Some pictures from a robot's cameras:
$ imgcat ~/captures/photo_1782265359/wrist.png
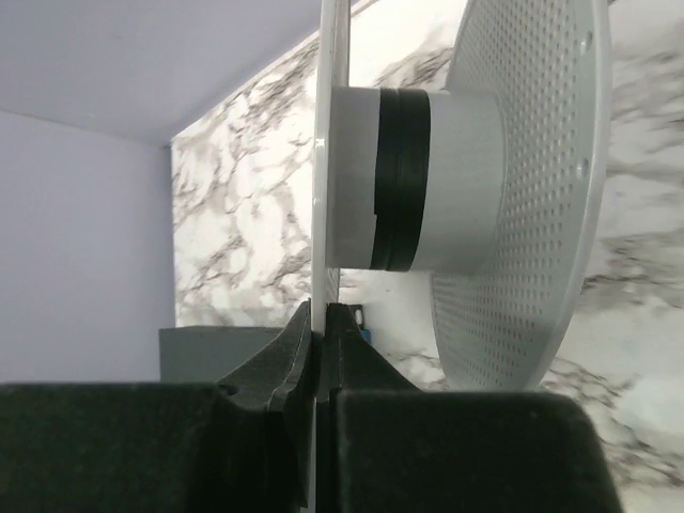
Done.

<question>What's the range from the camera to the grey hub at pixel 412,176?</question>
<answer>146mm</answer>
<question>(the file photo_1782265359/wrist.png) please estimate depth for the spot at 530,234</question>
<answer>126mm</answer>
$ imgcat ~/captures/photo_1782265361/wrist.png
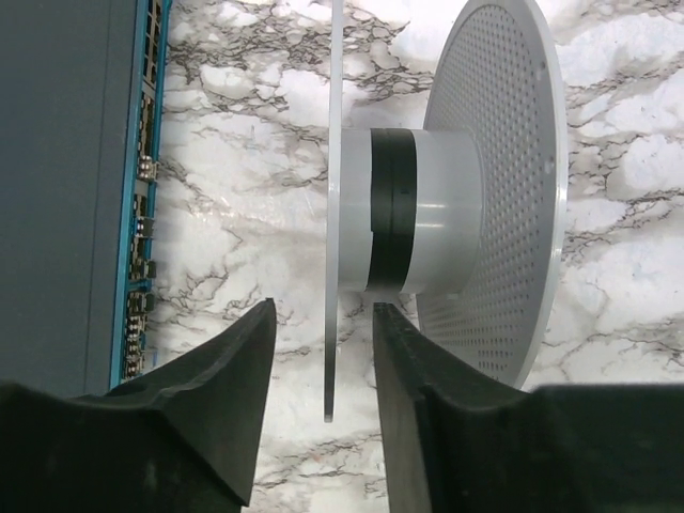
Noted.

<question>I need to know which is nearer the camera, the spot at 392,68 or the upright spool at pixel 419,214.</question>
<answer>the upright spool at pixel 419,214</answer>
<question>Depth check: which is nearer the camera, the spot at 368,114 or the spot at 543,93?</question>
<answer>the spot at 543,93</answer>
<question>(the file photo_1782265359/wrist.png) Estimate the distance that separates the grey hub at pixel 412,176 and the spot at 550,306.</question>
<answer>62mm</answer>
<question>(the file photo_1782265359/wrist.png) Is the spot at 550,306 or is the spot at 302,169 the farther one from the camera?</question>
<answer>the spot at 302,169</answer>
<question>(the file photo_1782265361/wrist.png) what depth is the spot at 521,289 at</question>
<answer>134mm</answer>
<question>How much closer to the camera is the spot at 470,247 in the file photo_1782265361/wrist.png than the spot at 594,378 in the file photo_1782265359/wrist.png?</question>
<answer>46mm</answer>
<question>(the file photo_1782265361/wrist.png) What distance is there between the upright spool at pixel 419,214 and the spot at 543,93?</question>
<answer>65mm</answer>
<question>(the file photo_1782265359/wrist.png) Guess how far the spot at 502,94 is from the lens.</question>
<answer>144mm</answer>
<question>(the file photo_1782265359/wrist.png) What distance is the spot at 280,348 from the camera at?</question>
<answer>100mm</answer>
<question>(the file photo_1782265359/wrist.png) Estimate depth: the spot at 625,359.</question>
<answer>213mm</answer>
